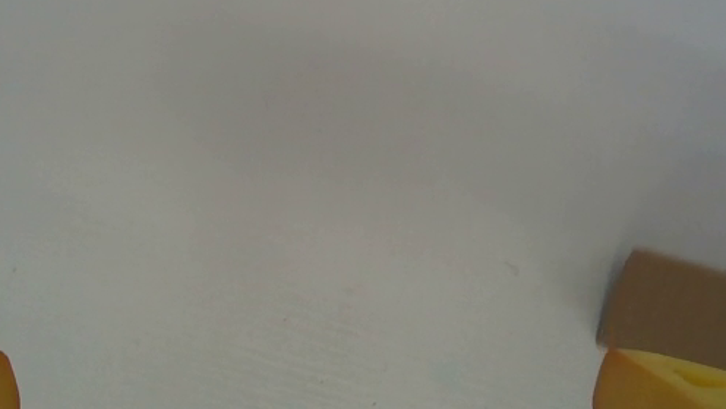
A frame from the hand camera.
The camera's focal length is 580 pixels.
Query: Work out how far the gripper fingertips are from the cardboard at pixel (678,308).
Result: About 0.203 m.
